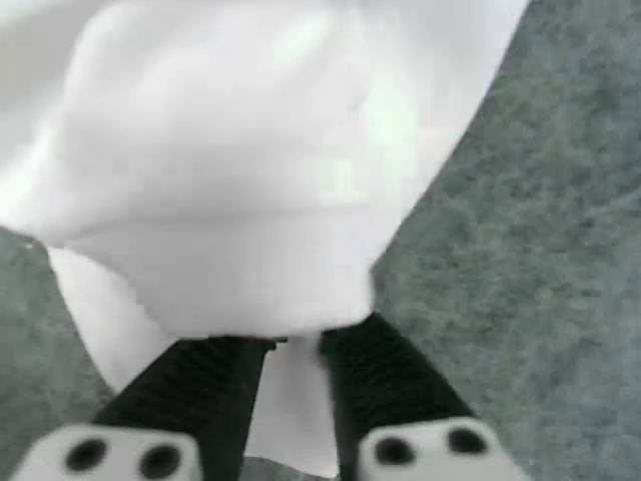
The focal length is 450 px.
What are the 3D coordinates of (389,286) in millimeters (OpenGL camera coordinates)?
(20, -14, -120)

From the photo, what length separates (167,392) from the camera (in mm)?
89

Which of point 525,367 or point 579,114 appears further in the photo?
point 525,367

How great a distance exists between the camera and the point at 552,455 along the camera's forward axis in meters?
0.149

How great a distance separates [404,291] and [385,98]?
5.0 centimetres

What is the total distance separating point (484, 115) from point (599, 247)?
0.148 ft

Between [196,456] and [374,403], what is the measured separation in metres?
0.033

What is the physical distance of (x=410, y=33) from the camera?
9.1 cm

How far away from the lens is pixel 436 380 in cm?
9.2

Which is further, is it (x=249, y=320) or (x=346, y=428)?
(x=249, y=320)

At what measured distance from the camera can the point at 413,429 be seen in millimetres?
78

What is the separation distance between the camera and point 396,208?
0.110m

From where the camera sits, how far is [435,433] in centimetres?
7.7

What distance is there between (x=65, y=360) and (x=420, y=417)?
0.113 m

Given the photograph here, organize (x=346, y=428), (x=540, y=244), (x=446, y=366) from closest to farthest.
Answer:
(x=346, y=428)
(x=540, y=244)
(x=446, y=366)

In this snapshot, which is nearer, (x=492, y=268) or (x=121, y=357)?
(x=492, y=268)

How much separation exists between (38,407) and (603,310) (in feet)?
0.580

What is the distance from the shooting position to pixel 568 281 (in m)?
0.116

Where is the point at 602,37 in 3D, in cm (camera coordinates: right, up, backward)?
(5.6, 3.8, -8.9)

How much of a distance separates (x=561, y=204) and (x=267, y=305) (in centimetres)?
7.4

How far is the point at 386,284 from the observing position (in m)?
0.119

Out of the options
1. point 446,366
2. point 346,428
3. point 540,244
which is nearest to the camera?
point 346,428

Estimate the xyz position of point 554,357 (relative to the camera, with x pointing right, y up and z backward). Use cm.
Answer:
(6.7, -3.5, -12.8)
